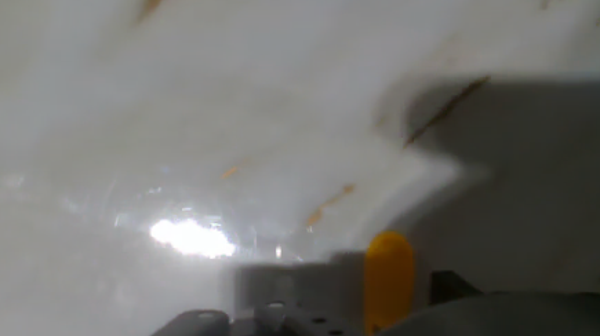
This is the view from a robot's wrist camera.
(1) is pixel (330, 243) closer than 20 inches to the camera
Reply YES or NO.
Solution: YES
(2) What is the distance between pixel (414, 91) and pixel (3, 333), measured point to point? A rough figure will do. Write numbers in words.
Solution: Seven inches
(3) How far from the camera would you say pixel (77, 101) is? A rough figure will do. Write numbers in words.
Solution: Nine inches
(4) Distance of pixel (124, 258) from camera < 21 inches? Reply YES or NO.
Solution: YES
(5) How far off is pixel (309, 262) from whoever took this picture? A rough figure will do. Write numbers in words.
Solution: Nine inches
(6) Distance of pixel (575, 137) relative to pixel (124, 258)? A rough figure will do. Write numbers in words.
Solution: Six inches
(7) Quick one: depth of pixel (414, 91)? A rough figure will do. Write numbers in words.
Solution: Nine inches
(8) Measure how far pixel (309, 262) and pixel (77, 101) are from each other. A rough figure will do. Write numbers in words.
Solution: Four inches
